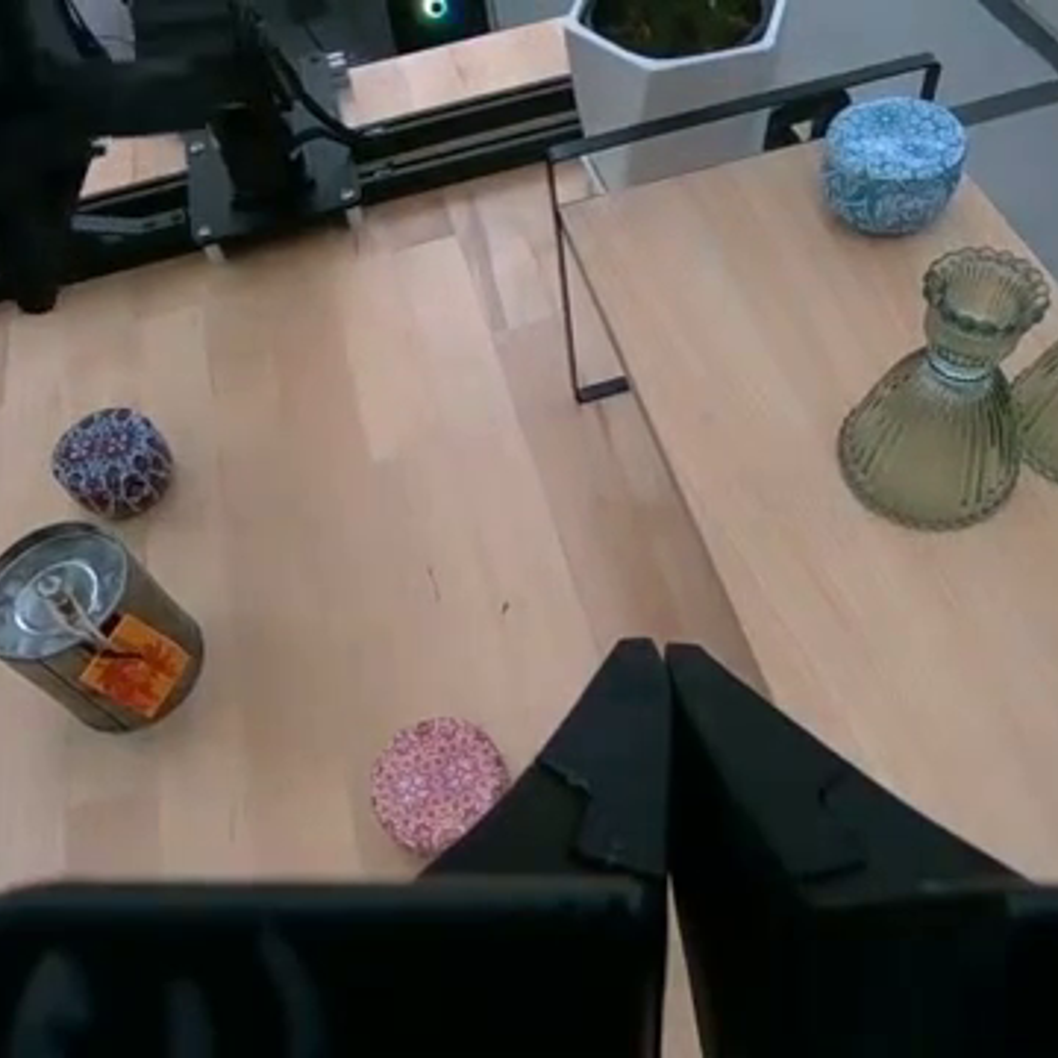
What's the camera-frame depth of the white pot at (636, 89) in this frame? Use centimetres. It's roughly 55.7 centimetres from the lens.
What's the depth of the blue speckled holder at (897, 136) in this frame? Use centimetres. It's roughly 42.8 centimetres from the lens.
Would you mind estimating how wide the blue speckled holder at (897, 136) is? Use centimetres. I'd say 5.9 centimetres.
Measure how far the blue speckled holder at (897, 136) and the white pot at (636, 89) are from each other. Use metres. It's about 0.188 metres.
